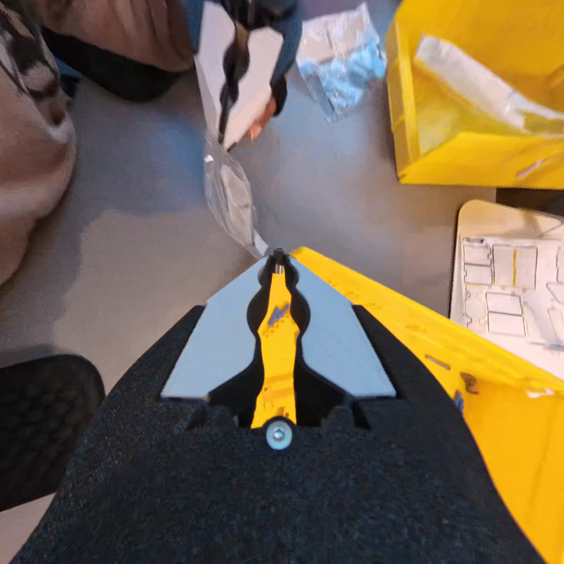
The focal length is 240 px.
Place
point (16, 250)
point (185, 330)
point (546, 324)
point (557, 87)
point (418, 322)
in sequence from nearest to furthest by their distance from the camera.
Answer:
point (185, 330)
point (418, 322)
point (16, 250)
point (546, 324)
point (557, 87)

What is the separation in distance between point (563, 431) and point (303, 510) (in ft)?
0.99

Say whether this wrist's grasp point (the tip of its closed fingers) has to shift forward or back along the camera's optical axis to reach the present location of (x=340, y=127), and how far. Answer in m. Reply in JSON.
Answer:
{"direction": "forward", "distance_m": 0.175}

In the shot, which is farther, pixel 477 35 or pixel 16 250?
pixel 477 35

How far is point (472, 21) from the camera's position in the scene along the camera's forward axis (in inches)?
11.88

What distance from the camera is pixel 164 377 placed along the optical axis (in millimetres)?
68

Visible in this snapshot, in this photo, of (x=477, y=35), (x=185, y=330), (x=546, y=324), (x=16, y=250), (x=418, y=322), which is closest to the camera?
(x=185, y=330)

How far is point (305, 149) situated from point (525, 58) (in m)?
0.35

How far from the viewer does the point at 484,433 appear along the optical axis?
0.840ft

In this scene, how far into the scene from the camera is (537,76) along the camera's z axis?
365 mm

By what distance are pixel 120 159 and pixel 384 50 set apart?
1.322 feet

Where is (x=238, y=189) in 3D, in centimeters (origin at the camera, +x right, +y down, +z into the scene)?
(-3.5, -7.4, 19.0)

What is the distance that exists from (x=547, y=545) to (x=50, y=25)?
70.5 centimetres

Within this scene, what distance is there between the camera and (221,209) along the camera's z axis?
0.578 feet

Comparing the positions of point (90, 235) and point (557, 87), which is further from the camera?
point (557, 87)

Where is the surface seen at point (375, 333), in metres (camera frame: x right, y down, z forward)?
(0.032, 0.018, 0.082)

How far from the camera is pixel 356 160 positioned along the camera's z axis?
0.32 meters

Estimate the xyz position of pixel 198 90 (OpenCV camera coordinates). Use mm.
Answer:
(-112, -257, 317)

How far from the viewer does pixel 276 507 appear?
42mm

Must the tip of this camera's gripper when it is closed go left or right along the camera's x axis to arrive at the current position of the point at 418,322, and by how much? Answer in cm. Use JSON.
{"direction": "right", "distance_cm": 12.4}

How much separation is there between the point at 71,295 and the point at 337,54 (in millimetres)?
465

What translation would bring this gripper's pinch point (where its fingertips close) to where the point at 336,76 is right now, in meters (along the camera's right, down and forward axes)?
(0.076, -0.274, 0.179)

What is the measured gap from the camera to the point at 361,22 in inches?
13.33

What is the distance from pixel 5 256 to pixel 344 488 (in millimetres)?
373

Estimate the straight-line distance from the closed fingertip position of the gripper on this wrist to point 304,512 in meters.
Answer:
0.12

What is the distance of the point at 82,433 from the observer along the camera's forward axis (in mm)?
231

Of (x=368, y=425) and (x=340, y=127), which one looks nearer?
(x=368, y=425)
